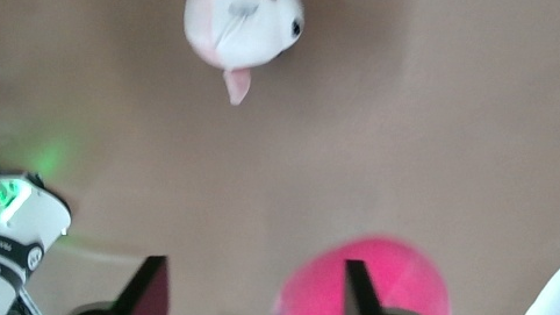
For alignment with the pink toy near (x=242, y=19), the direction of travel is left.
The pink toy near (x=242, y=19) is at a depth of 16.5 in.
